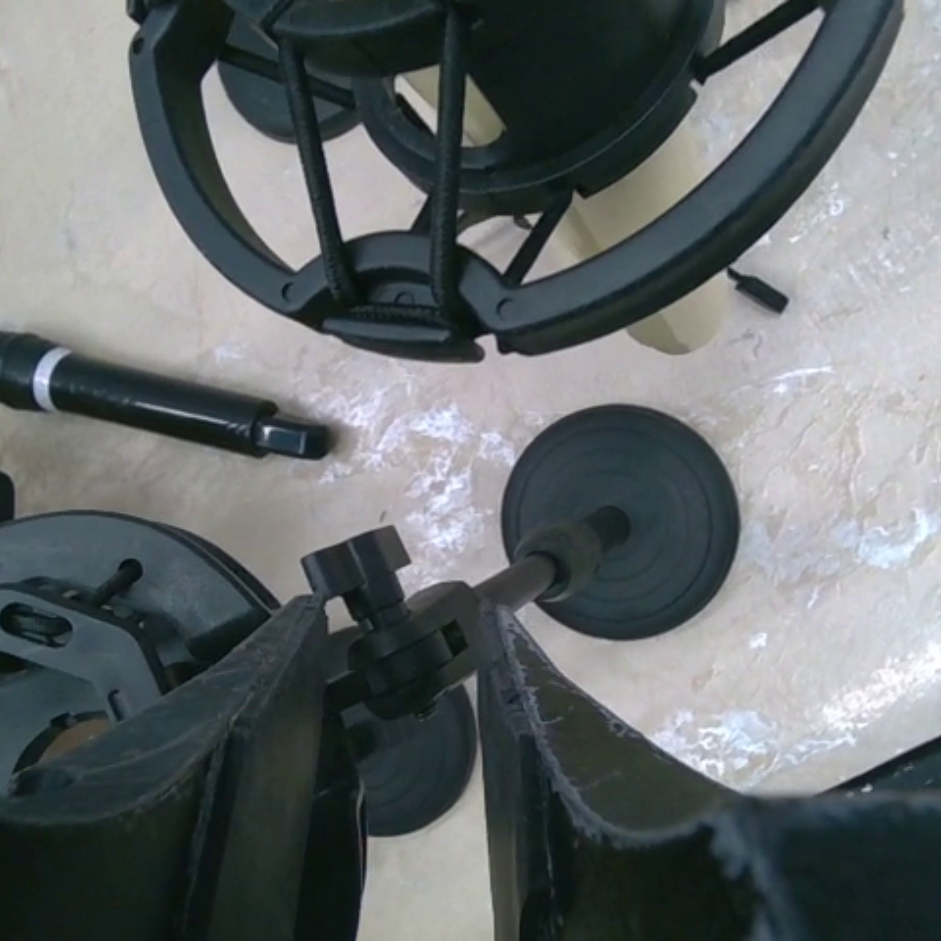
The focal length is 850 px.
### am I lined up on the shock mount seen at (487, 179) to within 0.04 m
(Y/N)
N

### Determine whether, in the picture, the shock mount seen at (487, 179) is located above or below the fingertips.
above

